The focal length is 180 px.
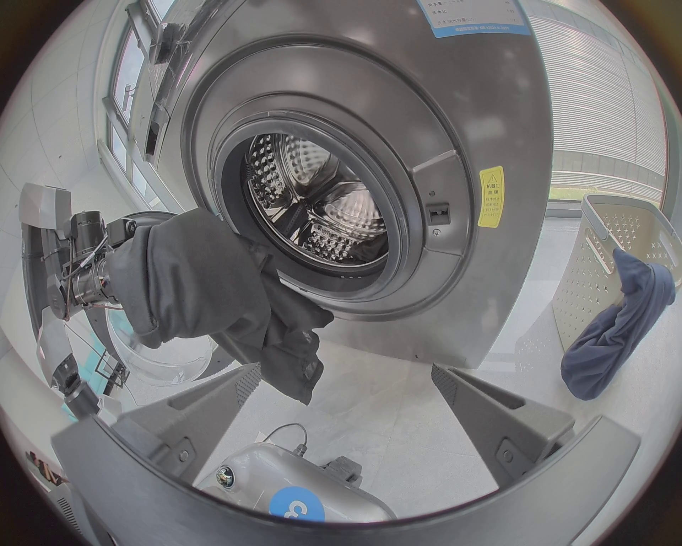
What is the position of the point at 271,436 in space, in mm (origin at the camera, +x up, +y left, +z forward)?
(-541, 228, 458)

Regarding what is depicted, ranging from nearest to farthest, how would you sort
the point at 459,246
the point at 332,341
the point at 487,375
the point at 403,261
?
the point at 459,246 → the point at 403,261 → the point at 487,375 → the point at 332,341

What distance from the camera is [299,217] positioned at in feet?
1.837

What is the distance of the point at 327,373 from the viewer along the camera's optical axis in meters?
0.569

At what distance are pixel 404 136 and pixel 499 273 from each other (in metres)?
0.162

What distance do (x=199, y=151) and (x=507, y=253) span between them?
40.8cm

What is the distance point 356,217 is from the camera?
565 millimetres

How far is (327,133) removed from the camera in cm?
13.5

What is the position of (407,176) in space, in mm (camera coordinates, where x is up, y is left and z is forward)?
(81, -56, 138)

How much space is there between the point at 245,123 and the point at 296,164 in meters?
0.392

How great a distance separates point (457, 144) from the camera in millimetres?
97

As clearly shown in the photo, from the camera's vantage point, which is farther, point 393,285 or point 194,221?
point 393,285

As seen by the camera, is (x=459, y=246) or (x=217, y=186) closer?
(x=459, y=246)

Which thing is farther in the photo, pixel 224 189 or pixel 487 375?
pixel 487 375

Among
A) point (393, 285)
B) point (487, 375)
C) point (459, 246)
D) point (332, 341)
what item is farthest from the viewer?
point (332, 341)

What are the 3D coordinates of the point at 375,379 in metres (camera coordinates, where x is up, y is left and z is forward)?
(-0.317, -0.102, 0.494)

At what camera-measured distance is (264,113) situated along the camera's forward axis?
5.25 inches

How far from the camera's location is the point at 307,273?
40.1cm

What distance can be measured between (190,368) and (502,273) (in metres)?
0.616

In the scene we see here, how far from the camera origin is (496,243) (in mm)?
135

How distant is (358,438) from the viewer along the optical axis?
1.270 ft

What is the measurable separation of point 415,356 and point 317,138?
19.43 inches

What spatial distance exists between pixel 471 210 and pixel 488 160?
0.148 ft
